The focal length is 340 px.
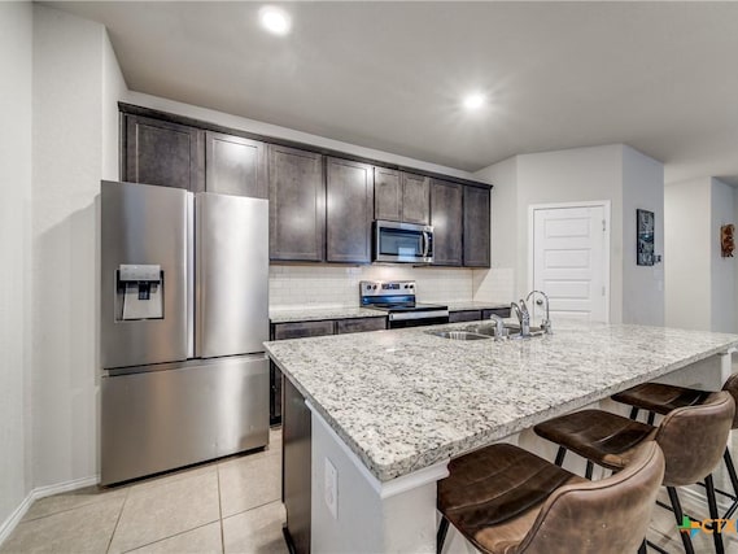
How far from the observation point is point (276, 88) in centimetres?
265

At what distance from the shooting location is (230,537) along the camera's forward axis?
5.25 ft

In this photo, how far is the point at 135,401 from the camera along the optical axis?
2008 mm

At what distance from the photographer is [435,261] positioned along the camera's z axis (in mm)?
3936

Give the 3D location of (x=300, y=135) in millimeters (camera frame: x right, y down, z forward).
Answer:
(-689, -1425, 3430)

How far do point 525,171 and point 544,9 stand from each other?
2.37 m

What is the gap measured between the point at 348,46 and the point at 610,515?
8.30 feet

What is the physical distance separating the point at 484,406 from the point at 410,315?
8.16 feet

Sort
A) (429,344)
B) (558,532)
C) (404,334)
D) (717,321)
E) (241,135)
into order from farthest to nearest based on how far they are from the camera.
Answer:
(717,321)
(241,135)
(404,334)
(429,344)
(558,532)

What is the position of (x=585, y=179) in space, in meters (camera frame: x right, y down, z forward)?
(2.46, -1.10, 3.80)

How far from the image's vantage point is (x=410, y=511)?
0.71m

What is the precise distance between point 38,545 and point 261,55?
2880mm

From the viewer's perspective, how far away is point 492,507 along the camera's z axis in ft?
2.95

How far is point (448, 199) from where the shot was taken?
13.3ft

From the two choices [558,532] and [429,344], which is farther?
[429,344]

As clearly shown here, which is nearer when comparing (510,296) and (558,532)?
(558,532)

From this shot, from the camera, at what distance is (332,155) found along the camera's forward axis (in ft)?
10.7

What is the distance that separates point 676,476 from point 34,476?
291 centimetres

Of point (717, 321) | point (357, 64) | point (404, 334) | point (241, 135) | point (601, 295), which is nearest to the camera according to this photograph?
point (404, 334)

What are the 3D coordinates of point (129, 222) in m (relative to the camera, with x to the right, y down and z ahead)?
(-1.38, -0.31, 1.97)

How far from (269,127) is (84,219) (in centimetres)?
183

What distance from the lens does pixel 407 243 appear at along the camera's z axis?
3666mm
